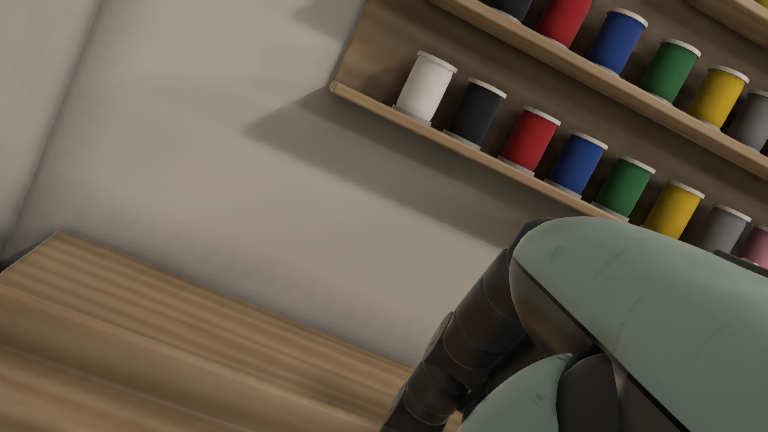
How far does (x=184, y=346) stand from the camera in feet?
1.338

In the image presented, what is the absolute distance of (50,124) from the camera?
0.470 meters

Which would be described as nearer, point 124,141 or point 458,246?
point 124,141

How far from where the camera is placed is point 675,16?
1.677ft

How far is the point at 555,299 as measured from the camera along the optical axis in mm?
105

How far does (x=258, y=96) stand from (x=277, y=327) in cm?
17.6

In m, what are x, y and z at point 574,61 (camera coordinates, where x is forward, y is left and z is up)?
(0.458, -0.134, 0.108)

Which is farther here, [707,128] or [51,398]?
[707,128]

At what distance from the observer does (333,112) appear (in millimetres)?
500

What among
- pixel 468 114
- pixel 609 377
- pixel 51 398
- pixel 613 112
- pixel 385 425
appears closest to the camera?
pixel 609 377

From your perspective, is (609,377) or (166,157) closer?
(609,377)

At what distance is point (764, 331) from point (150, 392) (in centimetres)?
30.8

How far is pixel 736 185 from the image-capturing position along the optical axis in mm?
552

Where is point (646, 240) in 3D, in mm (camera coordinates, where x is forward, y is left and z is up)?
(103, -42, -4)

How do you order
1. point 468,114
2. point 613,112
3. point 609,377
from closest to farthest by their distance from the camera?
point 609,377 < point 468,114 < point 613,112

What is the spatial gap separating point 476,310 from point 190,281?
396 millimetres

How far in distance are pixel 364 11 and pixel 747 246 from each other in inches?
14.32

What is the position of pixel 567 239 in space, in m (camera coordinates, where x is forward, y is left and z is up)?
(0.115, -0.032, -0.004)

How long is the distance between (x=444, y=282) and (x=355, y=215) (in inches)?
3.74

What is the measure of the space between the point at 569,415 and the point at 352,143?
43.3 cm

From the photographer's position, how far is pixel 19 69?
1.229ft

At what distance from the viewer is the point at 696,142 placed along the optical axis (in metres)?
0.532

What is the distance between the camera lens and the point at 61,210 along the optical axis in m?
0.491
